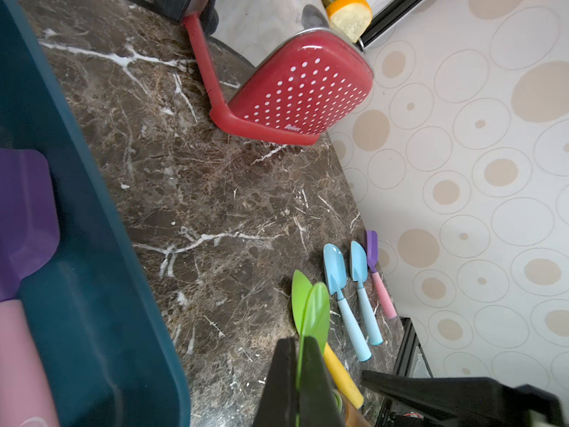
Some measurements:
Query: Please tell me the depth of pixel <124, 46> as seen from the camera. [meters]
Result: 0.299 meters.
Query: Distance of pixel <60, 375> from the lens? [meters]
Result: 0.174 meters.
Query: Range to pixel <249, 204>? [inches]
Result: 14.4 inches.
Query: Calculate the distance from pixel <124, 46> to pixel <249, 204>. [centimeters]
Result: 23.5 centimeters.
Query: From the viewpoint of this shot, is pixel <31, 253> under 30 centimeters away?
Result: Yes.
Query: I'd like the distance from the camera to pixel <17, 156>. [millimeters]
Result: 179 millimeters.
